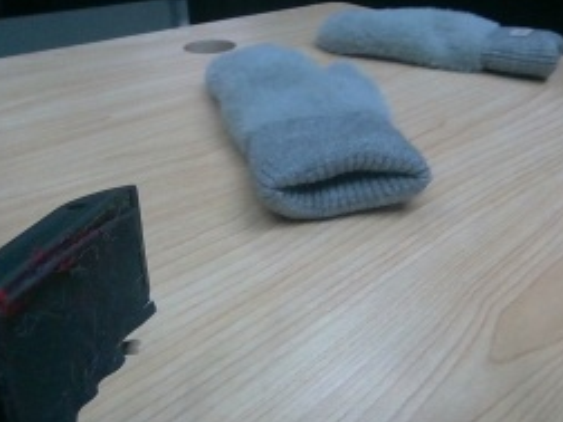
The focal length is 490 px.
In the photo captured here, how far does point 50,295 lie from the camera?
0.222 ft

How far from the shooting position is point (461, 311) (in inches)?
7.03

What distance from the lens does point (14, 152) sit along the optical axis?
0.992 ft

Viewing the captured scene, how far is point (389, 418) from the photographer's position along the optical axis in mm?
146

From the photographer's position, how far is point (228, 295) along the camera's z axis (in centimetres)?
19.3

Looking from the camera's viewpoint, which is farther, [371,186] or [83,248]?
[371,186]

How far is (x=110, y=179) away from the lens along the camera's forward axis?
0.272 m

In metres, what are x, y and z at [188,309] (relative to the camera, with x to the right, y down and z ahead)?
(-0.034, 0.037, 0.189)

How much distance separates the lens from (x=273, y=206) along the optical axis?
0.223 meters

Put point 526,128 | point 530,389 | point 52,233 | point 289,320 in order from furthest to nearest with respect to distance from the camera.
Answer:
1. point 526,128
2. point 289,320
3. point 530,389
4. point 52,233

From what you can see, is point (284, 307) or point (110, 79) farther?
point (110, 79)

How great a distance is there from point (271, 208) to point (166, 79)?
227 millimetres

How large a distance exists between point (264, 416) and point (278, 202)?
0.317 feet

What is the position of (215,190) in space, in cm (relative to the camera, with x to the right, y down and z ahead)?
(-3.3, -1.1, 25.8)

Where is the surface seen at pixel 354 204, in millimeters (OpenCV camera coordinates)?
(35, -3, 228)

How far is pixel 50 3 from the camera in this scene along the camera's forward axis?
144.4 cm

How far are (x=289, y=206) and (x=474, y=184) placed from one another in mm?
106

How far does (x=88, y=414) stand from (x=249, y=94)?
0.656 ft

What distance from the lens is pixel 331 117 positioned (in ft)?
0.830

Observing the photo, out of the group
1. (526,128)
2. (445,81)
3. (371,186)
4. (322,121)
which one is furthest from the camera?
(445,81)

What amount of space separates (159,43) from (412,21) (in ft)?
0.816

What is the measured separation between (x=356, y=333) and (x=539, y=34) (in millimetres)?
338

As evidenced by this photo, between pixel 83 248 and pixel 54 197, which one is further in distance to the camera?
pixel 54 197
